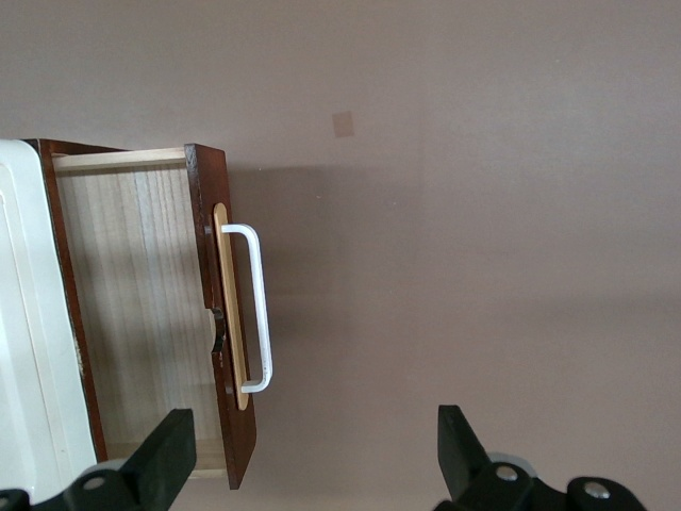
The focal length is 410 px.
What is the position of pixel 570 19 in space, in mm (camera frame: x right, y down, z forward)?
(258, -275, 466)

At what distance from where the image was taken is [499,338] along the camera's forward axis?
0.55 metres

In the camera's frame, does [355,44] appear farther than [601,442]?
No

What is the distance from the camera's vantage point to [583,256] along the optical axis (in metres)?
0.52

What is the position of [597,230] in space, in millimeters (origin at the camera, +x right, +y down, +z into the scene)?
(317, -39, 512)

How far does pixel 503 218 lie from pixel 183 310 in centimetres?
38.9

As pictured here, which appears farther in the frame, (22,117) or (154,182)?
(22,117)

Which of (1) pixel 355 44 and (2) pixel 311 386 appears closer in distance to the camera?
(1) pixel 355 44

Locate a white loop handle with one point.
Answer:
[262, 309]

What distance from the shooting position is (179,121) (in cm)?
51.3

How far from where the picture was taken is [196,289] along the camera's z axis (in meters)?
0.41

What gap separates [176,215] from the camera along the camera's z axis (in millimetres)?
393

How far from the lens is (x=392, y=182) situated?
0.51 m

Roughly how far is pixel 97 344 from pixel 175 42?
360 mm

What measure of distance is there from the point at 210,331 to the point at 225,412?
8.2 cm

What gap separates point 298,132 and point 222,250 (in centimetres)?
21.1

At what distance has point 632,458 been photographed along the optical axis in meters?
0.57

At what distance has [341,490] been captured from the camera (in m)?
0.61
